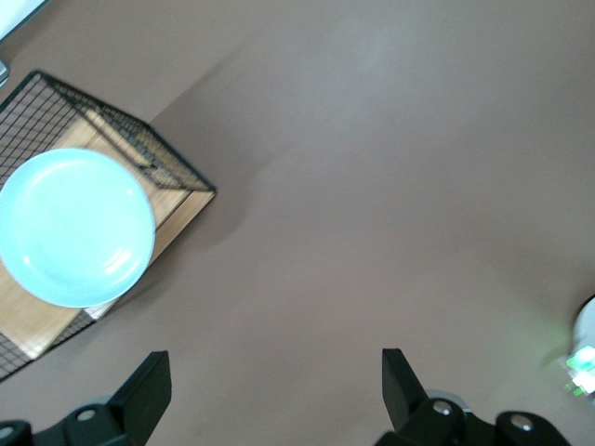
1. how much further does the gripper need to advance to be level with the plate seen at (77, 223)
Looks like 268 mm.
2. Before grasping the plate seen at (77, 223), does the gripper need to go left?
Yes.
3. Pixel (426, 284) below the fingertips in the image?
No.
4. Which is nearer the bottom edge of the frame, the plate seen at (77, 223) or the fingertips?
The fingertips are nearer the bottom of the frame than the plate seen at (77, 223).
